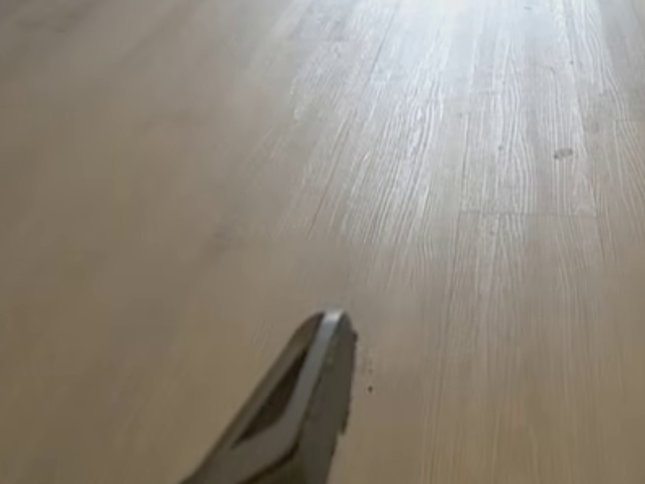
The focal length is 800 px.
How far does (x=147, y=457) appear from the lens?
2.489ft

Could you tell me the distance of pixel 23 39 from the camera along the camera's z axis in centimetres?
164.9

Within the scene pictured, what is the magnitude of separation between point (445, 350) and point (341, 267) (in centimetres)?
18.8

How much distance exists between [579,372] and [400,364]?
17.8 centimetres

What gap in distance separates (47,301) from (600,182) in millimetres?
690

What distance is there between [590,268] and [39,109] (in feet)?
3.00

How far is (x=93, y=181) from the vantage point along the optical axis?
1.17m

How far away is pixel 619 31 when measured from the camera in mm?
1510

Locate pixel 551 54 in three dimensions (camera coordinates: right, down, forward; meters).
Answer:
(0.421, -0.349, 1.433)

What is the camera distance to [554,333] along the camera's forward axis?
2.683ft

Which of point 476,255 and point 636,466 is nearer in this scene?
point 636,466

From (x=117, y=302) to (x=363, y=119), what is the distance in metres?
0.50

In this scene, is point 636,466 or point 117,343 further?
point 117,343

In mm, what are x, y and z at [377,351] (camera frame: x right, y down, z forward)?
(58, 112, 831)

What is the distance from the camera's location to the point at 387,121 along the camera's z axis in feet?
4.14

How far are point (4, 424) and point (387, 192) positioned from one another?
51.2cm

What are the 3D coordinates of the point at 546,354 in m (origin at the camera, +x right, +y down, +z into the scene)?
(0.226, 0.116, 0.795)

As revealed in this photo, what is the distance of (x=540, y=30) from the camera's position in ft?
5.04

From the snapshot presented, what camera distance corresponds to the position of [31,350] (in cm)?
89.6

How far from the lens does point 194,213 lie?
1087mm
